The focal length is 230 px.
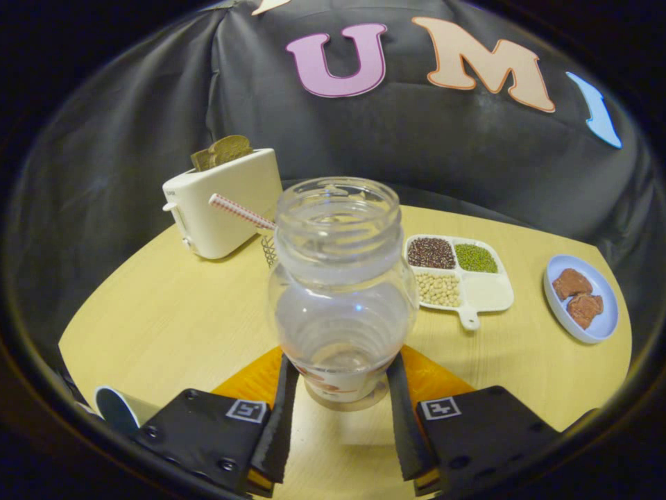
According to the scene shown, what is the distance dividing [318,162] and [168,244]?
508mm

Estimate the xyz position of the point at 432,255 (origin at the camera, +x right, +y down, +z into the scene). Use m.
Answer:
(0.137, 0.007, 0.294)

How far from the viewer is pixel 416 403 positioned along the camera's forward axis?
7.1 cm

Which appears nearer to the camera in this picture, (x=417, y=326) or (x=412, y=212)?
(x=417, y=326)

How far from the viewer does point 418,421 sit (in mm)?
58

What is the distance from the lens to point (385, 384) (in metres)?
0.174

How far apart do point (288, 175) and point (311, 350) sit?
30.87 inches

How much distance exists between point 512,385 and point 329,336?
0.229 meters

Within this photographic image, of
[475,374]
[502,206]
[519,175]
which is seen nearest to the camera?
[475,374]

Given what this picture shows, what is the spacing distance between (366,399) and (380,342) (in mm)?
145

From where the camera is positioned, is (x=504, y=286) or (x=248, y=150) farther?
(x=248, y=150)

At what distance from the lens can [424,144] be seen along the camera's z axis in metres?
0.469

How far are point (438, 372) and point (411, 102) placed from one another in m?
0.588

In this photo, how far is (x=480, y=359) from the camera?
0.174m

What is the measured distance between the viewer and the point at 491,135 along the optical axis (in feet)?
1.177

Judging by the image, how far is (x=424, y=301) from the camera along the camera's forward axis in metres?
0.233

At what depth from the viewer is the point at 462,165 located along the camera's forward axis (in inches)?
17.82

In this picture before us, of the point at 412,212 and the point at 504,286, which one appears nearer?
the point at 504,286

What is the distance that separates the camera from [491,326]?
20.4cm

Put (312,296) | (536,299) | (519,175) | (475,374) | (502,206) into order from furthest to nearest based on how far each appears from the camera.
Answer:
(502,206) → (519,175) → (536,299) → (475,374) → (312,296)

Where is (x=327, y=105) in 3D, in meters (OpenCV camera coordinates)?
(-0.024, -0.465, 0.518)

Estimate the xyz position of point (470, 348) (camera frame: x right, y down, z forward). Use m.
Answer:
(0.145, 0.120, 0.188)

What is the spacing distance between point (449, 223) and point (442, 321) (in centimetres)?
24.3
